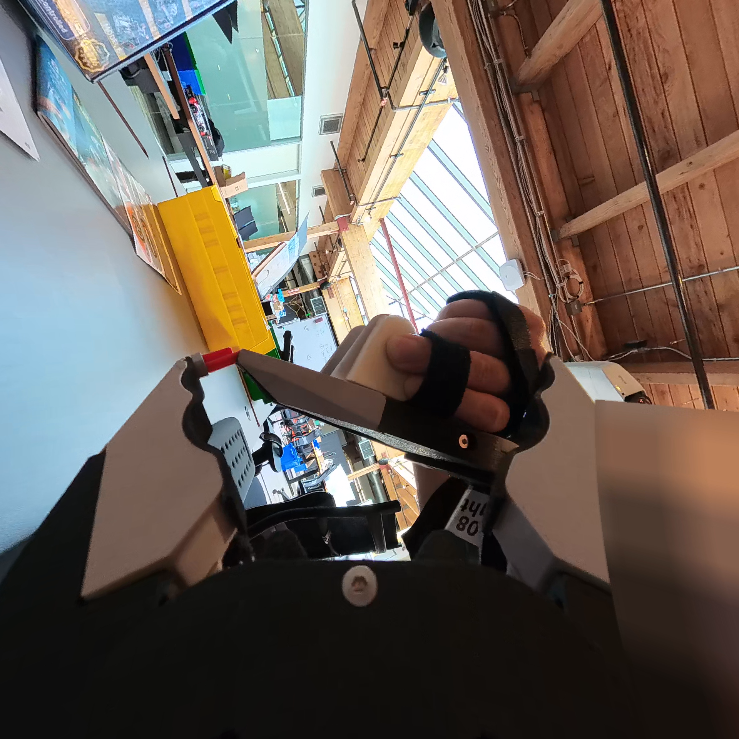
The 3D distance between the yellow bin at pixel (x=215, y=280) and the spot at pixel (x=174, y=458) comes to 53.0 centimetres.
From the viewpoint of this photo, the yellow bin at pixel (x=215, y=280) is 52.9 centimetres away.
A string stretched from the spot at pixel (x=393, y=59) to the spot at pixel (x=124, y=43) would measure 546.9 centimetres.
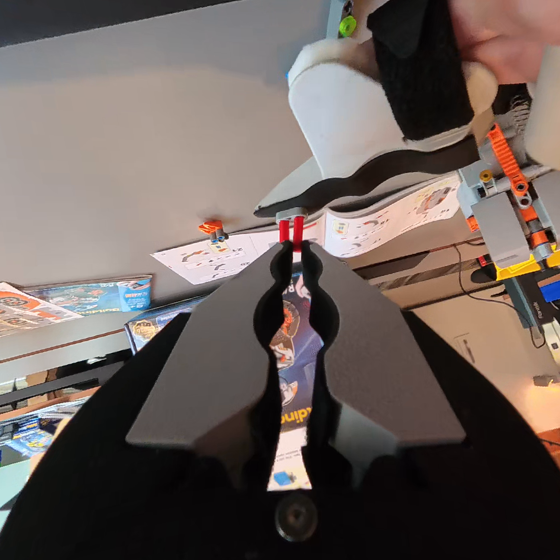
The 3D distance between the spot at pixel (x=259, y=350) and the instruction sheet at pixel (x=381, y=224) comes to 33.6 centimetres.
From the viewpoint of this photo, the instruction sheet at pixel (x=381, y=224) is 38.7 centimetres away.
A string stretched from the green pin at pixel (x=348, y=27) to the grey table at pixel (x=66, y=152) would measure 16.7 centimetres.
